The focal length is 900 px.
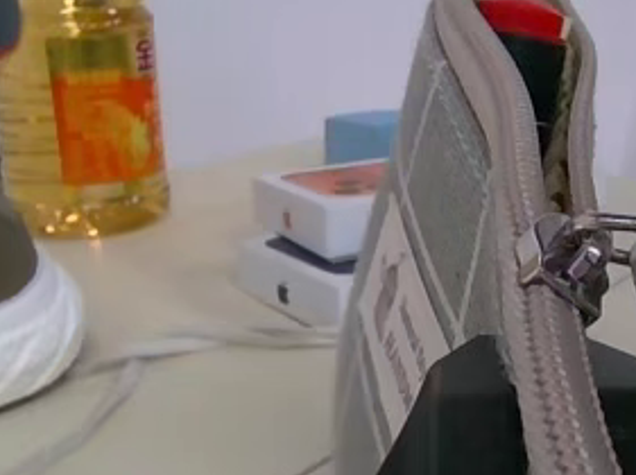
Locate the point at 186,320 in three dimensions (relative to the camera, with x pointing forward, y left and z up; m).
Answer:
(0.431, 0.061, -0.039)

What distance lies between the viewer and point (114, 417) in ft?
1.130

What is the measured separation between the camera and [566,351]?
69mm

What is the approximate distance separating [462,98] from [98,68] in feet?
1.453

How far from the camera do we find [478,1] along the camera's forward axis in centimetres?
14.1

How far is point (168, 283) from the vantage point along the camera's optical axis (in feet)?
1.577

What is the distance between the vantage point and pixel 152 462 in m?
0.313

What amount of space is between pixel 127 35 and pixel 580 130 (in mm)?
468

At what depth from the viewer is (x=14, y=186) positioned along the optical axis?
0.554 metres

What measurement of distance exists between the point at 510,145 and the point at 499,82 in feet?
0.054

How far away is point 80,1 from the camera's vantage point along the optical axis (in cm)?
52.5

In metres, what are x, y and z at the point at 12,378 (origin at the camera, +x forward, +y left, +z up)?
(0.346, 0.113, -0.053)

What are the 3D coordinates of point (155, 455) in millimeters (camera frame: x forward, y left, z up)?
(316, 56, -76)

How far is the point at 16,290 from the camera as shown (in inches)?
14.07

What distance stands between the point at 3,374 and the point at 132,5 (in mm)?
276

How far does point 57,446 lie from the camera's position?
12.62 inches
